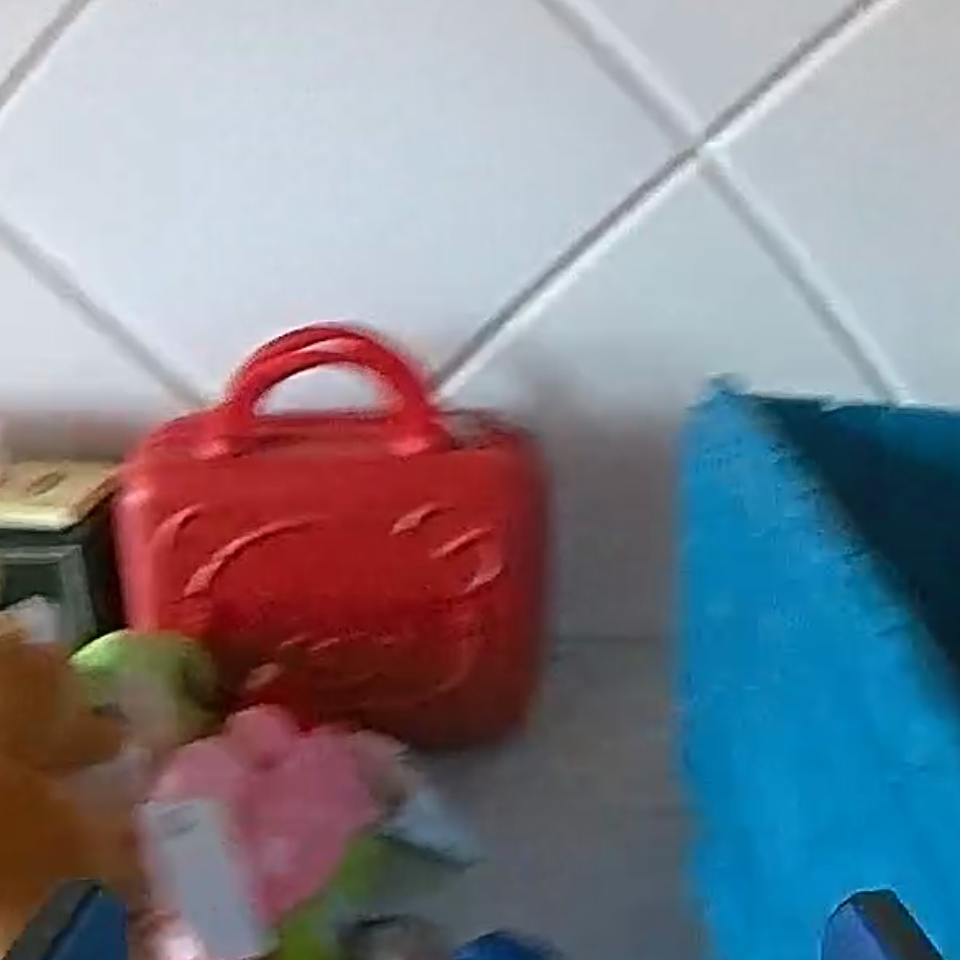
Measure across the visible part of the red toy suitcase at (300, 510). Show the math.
Real size ≈ 31.5 cm
Opposite edges: (167, 424), (539, 666)
Size in pixels = √((539 − 167)² + (666 − 424)²) = 444 px
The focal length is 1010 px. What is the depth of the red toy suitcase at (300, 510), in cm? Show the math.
Depth = focal length × real size / size in pixels = 1010 × 31.5 / 444 = 71.7 cm
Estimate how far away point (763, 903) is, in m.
0.39
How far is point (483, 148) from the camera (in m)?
0.70
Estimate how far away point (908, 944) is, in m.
0.10
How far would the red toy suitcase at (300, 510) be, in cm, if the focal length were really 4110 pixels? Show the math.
Depth = focal length × real size / size in pixels = 4110 × 31.5 / 444 = 291.6 cm
